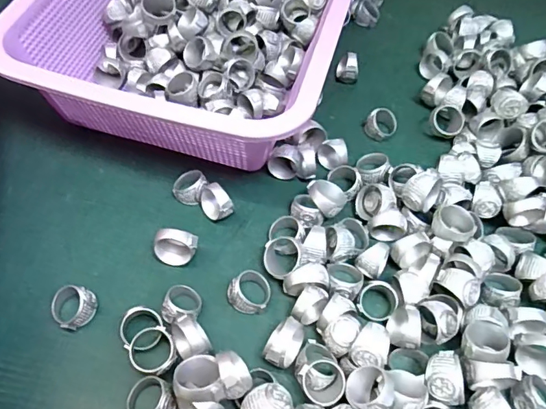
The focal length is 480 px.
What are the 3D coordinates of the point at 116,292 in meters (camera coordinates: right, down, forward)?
(-0.101, 0.057, 0.301)

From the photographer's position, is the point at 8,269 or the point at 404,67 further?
the point at 404,67

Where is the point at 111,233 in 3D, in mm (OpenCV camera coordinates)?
(-113, 20, 327)

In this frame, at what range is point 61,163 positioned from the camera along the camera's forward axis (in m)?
0.359

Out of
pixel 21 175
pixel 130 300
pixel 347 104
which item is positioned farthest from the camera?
pixel 347 104

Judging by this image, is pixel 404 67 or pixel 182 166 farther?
pixel 404 67

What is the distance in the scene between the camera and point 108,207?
339 mm

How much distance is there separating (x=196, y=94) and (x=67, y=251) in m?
0.150

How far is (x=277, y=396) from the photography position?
0.811ft

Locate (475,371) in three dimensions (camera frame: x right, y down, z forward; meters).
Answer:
(0.111, 0.092, 0.262)

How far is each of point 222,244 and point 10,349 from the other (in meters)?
0.146

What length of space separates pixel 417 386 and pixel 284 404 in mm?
73

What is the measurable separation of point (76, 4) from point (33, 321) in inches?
9.78

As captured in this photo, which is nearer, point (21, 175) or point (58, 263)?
point (58, 263)

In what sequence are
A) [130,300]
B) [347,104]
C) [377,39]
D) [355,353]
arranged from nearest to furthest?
[355,353] < [130,300] < [347,104] < [377,39]

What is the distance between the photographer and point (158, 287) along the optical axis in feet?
0.996

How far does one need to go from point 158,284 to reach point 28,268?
0.088m

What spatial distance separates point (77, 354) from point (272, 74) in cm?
26.0

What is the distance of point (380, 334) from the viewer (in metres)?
0.266

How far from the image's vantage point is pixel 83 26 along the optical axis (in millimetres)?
385

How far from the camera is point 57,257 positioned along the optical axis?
312mm

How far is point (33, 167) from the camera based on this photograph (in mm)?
354

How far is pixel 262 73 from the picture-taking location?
403mm
